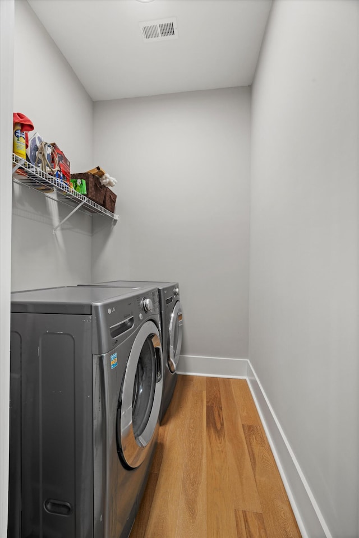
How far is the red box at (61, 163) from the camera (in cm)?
157.7
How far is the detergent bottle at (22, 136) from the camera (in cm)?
123.4
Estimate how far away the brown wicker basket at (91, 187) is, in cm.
193.3
